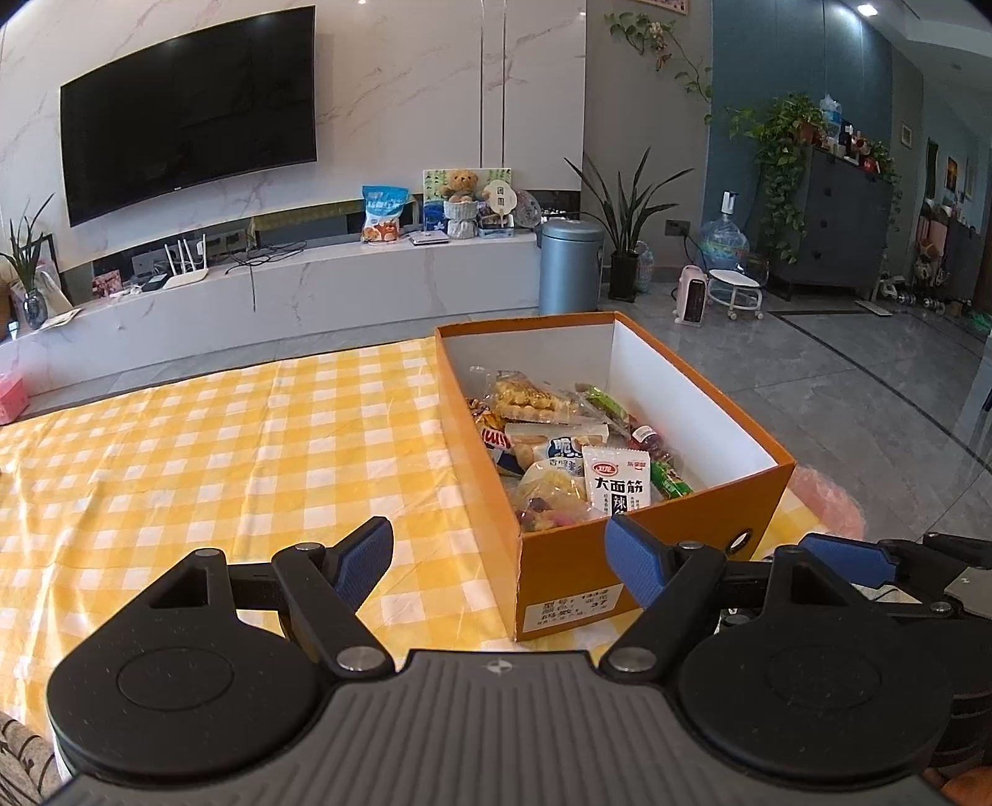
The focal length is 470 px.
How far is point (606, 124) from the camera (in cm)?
183.1
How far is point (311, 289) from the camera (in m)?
1.62
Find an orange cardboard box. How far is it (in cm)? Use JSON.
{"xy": [690, 522], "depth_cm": 26.6}
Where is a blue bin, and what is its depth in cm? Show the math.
Pixel: (571, 266)
Edge pixels: (540, 267), (600, 268)
Apparent span = √((600 − 540)² + (268 − 267)²) = 60 px
True span ≈ 23.0 cm
Depth = focal length × true span / apparent span = 470 × 23.0 / 60 = 180.2 cm
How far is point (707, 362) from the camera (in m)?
1.56
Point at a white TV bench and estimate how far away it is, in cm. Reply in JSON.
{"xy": [279, 297], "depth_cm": 159.3}
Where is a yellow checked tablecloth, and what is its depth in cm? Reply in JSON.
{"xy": [217, 447], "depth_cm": 46.3}
